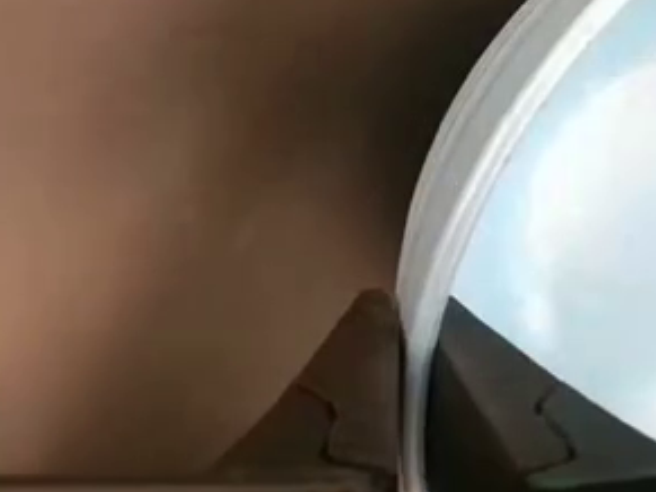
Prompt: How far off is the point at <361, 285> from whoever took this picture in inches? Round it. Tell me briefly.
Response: The point at <361, 285> sits about 7 inches away.

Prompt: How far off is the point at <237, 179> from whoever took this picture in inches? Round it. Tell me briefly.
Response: The point at <237, 179> sits about 6 inches away.

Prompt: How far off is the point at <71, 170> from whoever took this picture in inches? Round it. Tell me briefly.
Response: The point at <71, 170> sits about 6 inches away.

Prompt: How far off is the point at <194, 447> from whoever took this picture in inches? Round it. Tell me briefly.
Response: The point at <194, 447> sits about 7 inches away.

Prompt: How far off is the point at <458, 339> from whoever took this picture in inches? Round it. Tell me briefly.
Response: The point at <458, 339> sits about 3 inches away.

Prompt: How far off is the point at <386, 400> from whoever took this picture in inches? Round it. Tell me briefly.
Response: The point at <386, 400> sits about 3 inches away.

